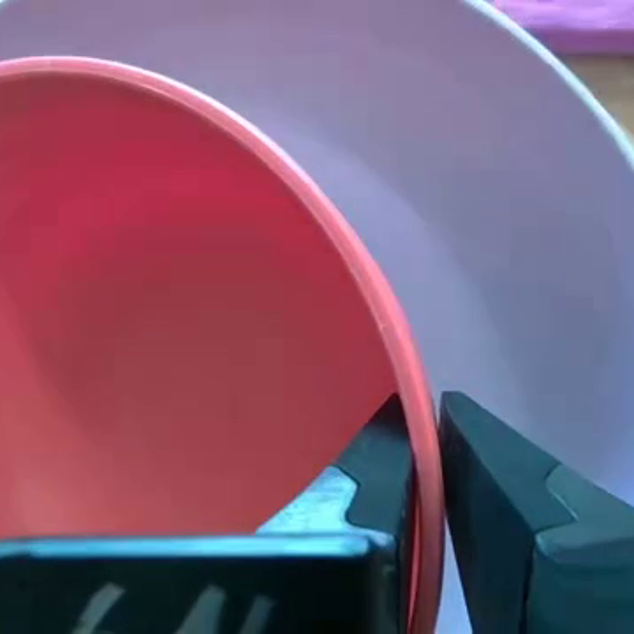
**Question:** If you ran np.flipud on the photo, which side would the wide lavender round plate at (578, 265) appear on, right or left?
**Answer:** right

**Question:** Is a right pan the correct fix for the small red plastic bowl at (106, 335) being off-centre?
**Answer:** no

